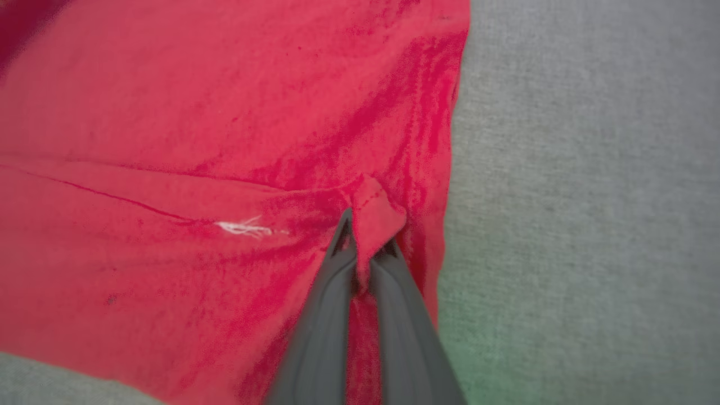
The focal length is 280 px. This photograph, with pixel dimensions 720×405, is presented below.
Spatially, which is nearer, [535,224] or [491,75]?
[535,224]

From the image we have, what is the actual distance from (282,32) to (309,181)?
0.258ft

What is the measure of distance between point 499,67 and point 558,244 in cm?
8.1

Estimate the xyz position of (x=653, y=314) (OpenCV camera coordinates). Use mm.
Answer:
(107, 42, 93)

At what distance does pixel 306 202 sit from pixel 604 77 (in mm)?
146

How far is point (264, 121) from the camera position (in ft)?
0.39

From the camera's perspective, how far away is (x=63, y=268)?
10.8 cm

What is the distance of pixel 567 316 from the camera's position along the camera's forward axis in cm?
9.4

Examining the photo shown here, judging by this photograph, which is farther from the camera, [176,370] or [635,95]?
[635,95]

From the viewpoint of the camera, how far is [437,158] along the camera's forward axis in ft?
0.36

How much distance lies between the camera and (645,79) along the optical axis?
0.12 metres

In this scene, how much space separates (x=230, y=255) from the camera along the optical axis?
0.11 m

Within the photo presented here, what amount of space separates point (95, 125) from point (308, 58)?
106mm

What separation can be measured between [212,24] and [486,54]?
5.39 inches

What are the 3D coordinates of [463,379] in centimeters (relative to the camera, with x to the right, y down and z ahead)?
(3.6, 6.1, 9.1)

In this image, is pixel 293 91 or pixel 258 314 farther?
pixel 293 91

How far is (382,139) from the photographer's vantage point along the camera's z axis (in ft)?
0.37

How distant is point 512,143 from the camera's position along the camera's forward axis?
0.367ft

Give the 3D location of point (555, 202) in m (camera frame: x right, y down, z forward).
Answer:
(0.076, 0.001, 0.104)

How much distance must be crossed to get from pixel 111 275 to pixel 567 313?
0.17 m

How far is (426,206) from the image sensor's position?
10.4 centimetres
